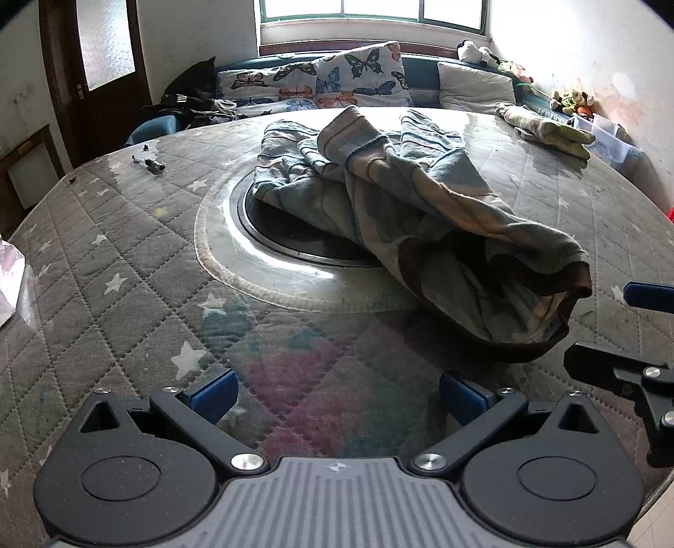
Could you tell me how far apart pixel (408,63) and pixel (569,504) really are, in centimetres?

218.4 centimetres

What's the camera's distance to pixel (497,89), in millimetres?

1577 millimetres

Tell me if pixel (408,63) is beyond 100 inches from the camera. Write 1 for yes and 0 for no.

0

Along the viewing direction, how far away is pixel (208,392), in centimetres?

10.6 centimetres

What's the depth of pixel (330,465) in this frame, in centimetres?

6.1 centimetres

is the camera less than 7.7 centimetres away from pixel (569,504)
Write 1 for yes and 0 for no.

1

